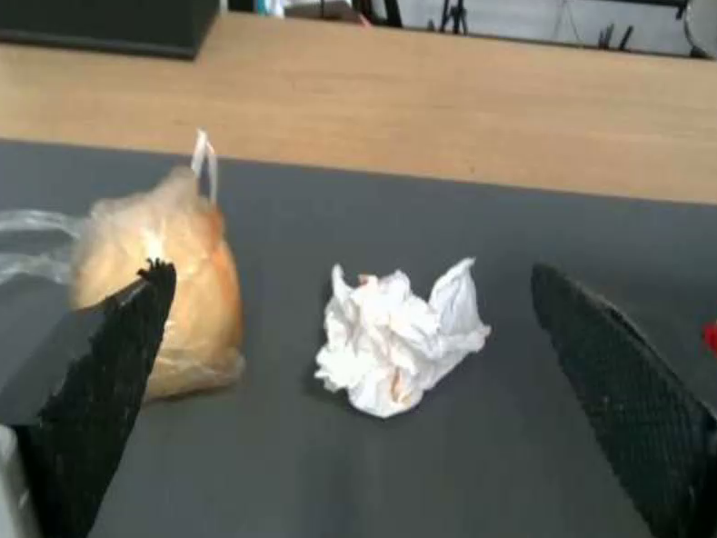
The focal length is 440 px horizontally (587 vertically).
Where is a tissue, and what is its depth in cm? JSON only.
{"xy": [394, 343], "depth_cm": 20.8}
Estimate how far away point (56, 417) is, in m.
0.074
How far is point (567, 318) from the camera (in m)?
0.111
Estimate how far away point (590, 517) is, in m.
0.194
